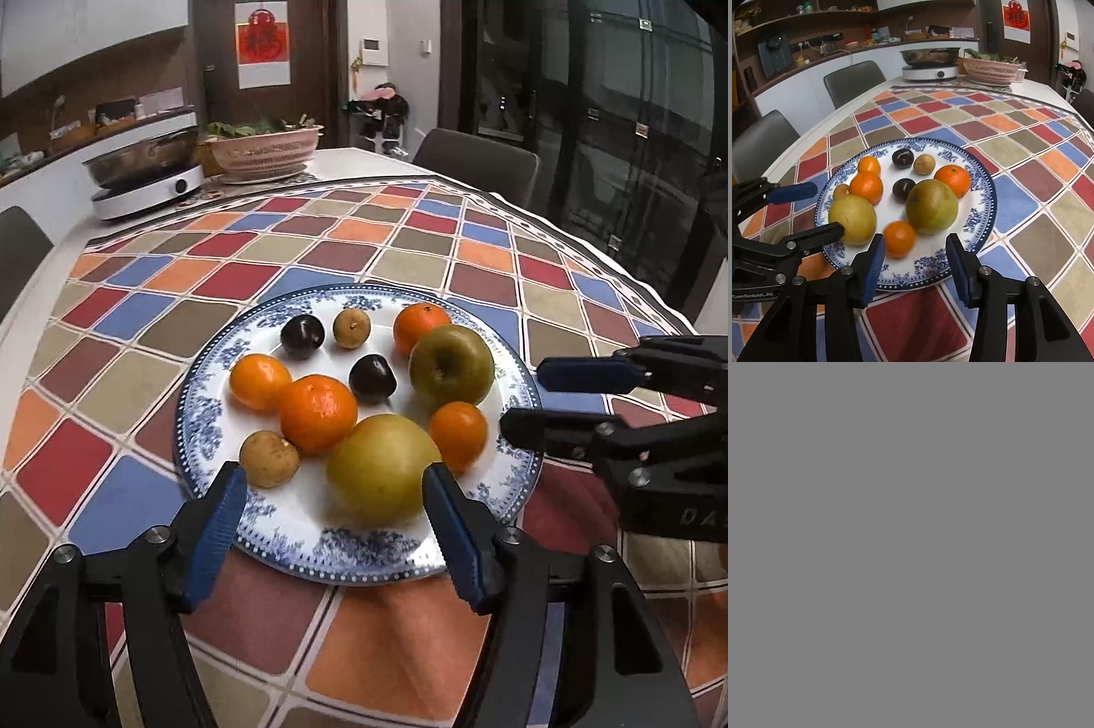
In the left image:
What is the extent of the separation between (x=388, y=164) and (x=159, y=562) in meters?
0.908

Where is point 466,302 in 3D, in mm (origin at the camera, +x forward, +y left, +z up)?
(292, -91, 55)

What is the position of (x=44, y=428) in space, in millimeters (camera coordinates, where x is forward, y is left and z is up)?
(168, 233, -45)

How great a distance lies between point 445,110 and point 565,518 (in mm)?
2008

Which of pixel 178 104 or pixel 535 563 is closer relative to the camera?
pixel 535 563

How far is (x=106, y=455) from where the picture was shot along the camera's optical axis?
0.163m

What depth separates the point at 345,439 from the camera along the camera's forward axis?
137 millimetres

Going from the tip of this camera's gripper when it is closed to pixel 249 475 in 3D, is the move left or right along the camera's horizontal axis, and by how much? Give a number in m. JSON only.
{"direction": "left", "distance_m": 0.042}

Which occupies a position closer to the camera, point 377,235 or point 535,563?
point 535,563

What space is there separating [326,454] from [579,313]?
0.290 meters

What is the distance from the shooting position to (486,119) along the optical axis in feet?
6.126

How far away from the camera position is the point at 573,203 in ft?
3.822

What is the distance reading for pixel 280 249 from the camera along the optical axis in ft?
1.183

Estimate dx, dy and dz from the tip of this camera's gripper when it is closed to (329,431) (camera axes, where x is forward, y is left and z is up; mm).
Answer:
(31, 5, 10)

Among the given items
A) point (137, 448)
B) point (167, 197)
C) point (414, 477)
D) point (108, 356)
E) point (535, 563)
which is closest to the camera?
point (535, 563)

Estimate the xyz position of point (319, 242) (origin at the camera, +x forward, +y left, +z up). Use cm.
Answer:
(37.2, 4.9, 13.7)

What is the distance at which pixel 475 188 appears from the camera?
2.098 feet

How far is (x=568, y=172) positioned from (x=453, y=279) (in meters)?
1.335

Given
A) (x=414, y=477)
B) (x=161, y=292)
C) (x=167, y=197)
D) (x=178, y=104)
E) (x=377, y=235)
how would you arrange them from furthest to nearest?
(x=178, y=104) > (x=167, y=197) > (x=377, y=235) > (x=161, y=292) > (x=414, y=477)

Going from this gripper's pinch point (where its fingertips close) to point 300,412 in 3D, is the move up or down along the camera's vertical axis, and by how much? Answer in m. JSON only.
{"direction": "up", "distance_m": 0.019}

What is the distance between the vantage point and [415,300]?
0.265 m

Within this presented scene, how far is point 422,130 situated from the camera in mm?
1686

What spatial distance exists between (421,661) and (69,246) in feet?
2.482

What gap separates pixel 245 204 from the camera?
0.500 m

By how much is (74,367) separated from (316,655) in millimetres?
281

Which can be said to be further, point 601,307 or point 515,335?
point 601,307

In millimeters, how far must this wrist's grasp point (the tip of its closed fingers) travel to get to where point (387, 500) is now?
24
